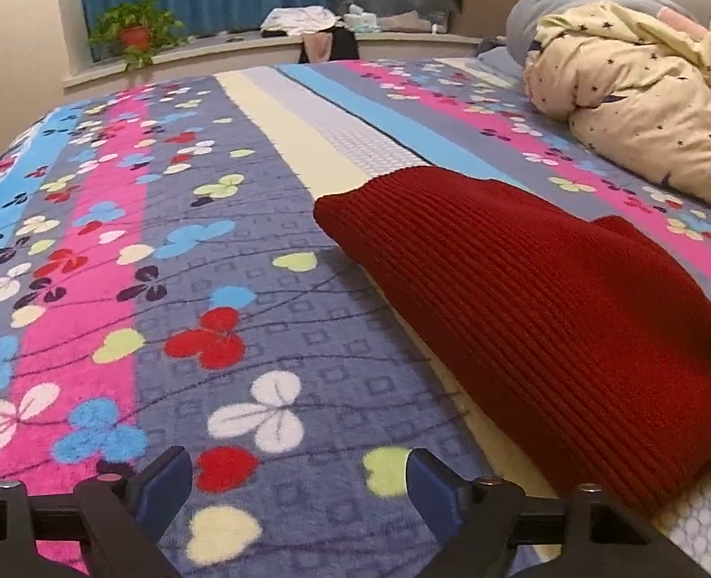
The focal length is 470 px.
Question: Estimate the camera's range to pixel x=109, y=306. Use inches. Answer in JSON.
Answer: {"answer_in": 14.9}

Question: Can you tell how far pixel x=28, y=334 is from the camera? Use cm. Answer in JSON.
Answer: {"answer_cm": 34.3}

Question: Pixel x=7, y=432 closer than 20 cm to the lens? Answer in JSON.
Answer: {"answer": false}

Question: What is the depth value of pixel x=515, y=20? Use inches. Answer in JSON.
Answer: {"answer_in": 41.9}

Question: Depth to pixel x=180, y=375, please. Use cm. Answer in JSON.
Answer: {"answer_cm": 31.1}

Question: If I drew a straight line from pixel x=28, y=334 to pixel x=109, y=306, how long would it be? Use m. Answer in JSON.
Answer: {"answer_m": 0.084}

